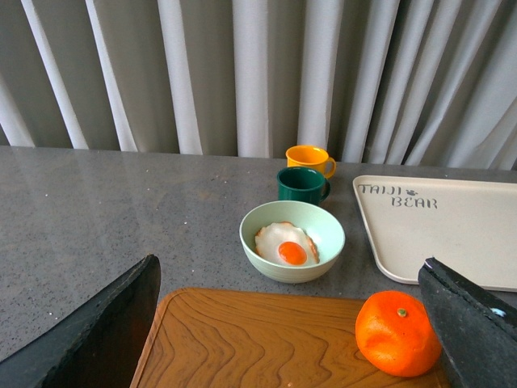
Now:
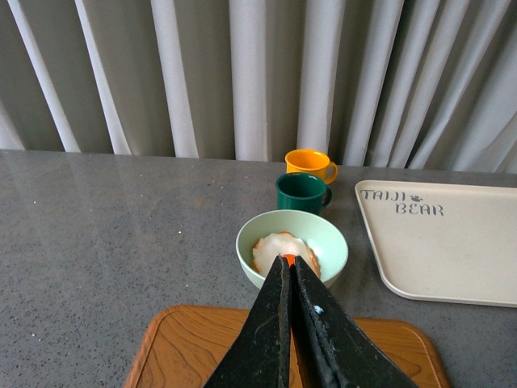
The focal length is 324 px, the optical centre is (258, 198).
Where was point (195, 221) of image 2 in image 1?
[200, 212]
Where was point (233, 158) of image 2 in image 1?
[235, 154]
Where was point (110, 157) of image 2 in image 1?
[117, 153]
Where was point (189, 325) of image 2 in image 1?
[196, 305]
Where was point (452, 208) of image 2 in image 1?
[446, 202]
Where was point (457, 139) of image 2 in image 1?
[452, 137]
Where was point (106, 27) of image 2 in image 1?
[115, 28]
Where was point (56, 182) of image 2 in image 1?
[66, 177]
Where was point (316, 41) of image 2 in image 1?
[315, 42]
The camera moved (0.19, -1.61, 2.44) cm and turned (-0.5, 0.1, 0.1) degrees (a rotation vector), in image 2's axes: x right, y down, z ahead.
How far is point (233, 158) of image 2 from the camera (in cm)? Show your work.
In image 1: (235, 154)
Lens distortion: small
With the camera's turn undone = (235, 154) rotated by (0.5, -0.1, -0.1) degrees = (234, 151)
Shift in y = 151 − 158 = -7 px, too small to triangulate
Depth ≈ 71.7 cm
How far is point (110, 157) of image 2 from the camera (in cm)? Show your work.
In image 1: (117, 153)
Lens distortion: small
With the camera's turn undone = (117, 153) rotated by (0.5, -0.1, -0.1) degrees = (116, 150)
Shift in y = 150 − 157 = -7 px, too small to triangulate
Depth ≈ 69.0 cm
